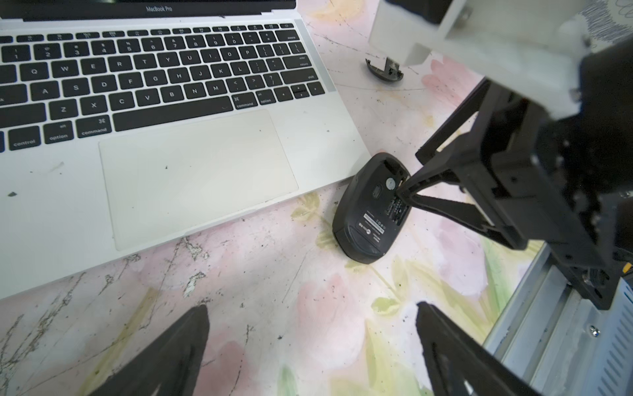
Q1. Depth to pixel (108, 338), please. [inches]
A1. 5.6

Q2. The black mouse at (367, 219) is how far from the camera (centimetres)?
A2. 18.2

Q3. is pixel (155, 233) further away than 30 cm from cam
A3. no

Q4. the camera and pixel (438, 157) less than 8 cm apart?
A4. no

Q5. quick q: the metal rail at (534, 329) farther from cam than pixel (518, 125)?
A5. yes

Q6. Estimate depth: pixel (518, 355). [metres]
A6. 0.208

